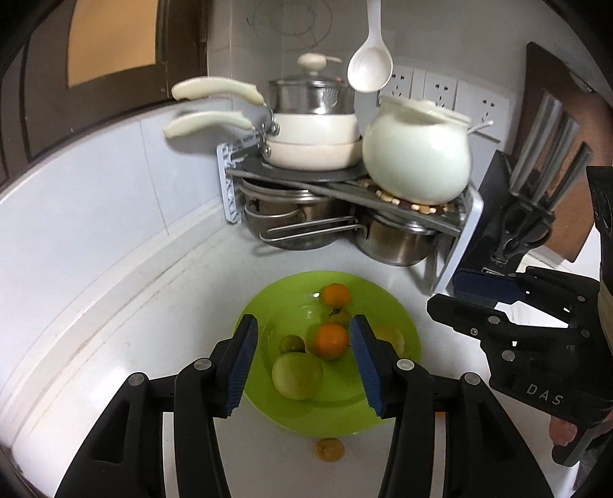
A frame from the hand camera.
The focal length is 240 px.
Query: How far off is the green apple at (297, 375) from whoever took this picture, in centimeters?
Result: About 19.3 cm
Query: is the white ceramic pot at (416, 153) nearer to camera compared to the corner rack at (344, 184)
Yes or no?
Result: Yes
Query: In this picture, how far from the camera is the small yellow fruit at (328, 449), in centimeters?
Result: About 15.9 cm
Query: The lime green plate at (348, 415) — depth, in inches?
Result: About 7.6 in
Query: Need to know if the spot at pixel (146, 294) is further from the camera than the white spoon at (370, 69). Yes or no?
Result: Yes
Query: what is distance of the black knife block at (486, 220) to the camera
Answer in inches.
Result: About 9.7 in
